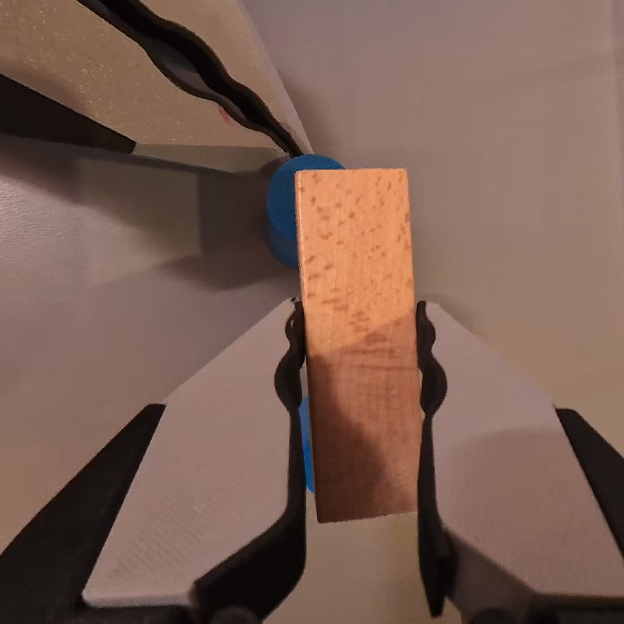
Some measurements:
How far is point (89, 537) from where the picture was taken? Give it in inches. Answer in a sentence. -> The estimated depth of point (89, 537) from the camera is 2.8 in.
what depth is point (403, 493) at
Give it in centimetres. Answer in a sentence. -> From the lens, point (403, 493) is about 12.6 cm away.
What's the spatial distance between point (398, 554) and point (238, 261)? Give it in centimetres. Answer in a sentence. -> The vector from point (398, 554) to point (238, 261) has a length of 15.3 cm.
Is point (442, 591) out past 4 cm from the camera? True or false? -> true
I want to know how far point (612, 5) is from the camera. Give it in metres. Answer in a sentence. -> Measured from the camera, point (612, 5) is 0.239 m away.
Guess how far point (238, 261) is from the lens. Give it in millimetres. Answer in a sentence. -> Point (238, 261) sits 222 mm from the camera.
